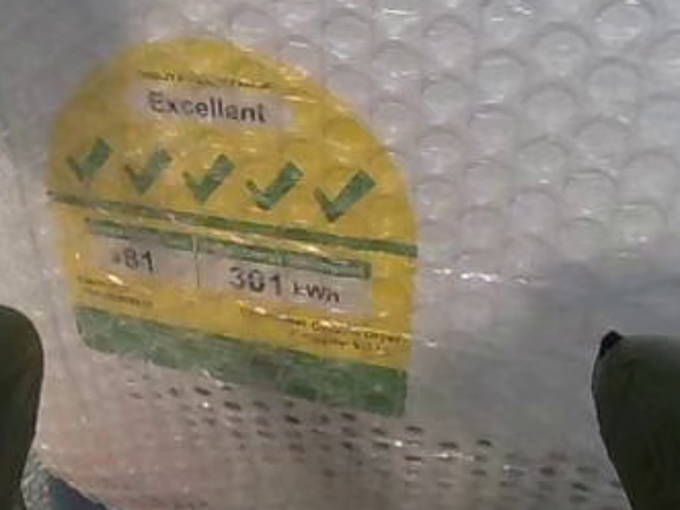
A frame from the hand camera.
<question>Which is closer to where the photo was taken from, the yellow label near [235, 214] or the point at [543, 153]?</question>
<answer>The point at [543, 153]</answer>
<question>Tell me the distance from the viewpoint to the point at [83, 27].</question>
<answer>Roughly 15.1 centimetres</answer>
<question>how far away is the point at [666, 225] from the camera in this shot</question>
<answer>Roughly 14.4 centimetres</answer>
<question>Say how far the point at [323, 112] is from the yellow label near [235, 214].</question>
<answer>Roughly 3.3 centimetres</answer>
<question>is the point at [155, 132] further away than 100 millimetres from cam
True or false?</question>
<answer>True</answer>
